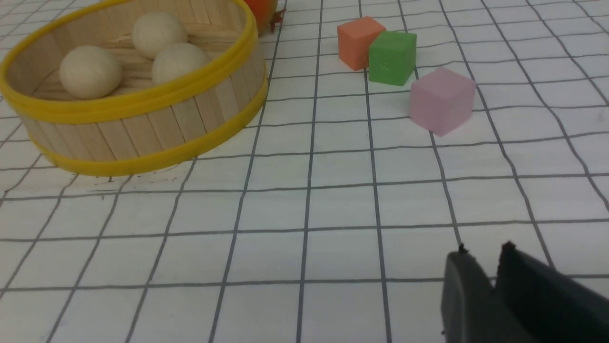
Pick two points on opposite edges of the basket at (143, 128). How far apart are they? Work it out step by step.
True span ≈ 20.0 cm
Edge pixels: (17, 113), (261, 52)
Apparent span = √((261 - 17)² + (113 - 52)²) = 252 px
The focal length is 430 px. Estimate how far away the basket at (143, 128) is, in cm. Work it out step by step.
Distance = focal length · true span / apparent span = 430 · 20.0 / 252 = 34.1 cm
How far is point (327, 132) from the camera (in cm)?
35.8
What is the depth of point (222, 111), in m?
0.350
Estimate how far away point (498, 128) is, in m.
0.332
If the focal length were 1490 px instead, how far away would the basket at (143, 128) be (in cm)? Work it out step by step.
Distance = focal length · true span / apparent span = 1490 · 20.0 / 252 = 118.3 cm
